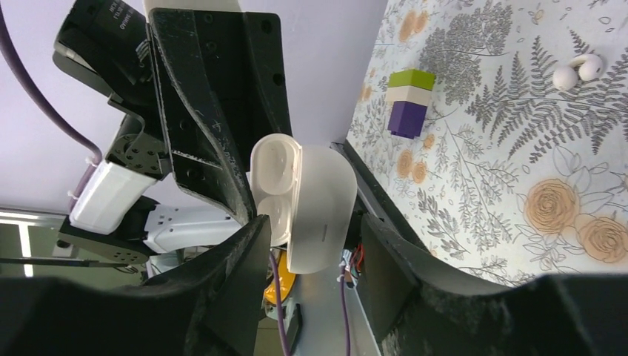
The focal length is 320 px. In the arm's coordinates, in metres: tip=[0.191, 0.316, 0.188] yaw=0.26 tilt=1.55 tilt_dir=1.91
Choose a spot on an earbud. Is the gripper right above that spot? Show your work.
Earbud: pixel (589, 62)
Spot straight below the gripper: (315, 221)
Offset right in the image ≈ 0.059 m
Offset up in the image ≈ 0.112 m
Image right, in the arm's axes = (cos(yaw), sin(yaw)) = (cos(0.26), sin(0.26)) = (0.966, 0.257)
Image up, in the arm's axes = (-sin(yaw), cos(yaw)) = (-0.257, 0.966)
Move = offset right · image right + offset up · image up = 0.059 · (0.966, 0.257) + 0.112 · (-0.257, 0.966) = (0.028, 0.123) m
New position = tip + move = (0.191, 0.316) + (0.028, 0.123) = (0.219, 0.439) m
Distance to move = √(0.028² + 0.123²) = 0.126 m
Lined up (within 0.02 m)? 0.126 ≥ 0.02, so no
